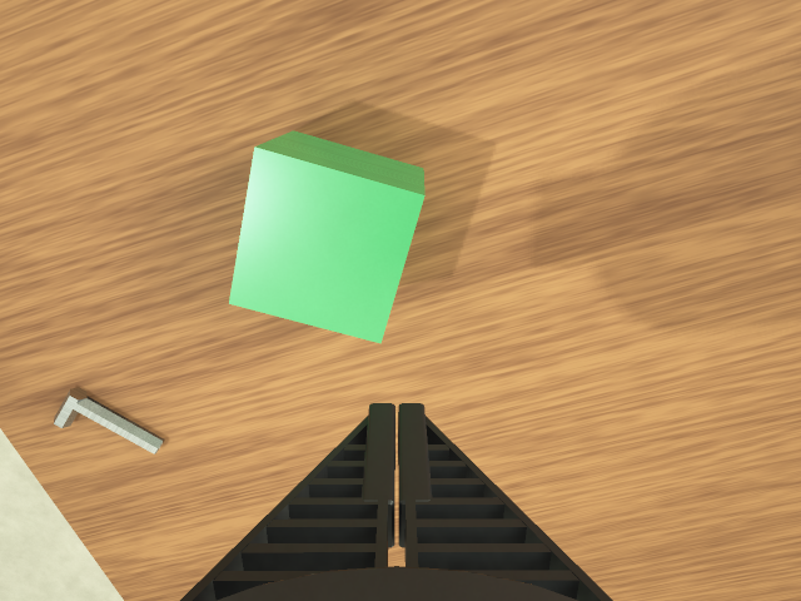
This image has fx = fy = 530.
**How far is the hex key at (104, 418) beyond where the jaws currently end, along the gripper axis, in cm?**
9.8

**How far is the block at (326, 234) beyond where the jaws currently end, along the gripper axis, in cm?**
4.9

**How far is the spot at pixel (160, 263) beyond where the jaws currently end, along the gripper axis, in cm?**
10.2

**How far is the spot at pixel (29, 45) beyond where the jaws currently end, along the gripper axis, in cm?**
10.2

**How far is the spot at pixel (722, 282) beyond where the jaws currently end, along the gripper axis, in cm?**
9.4

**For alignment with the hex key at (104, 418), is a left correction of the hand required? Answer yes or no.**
Yes.

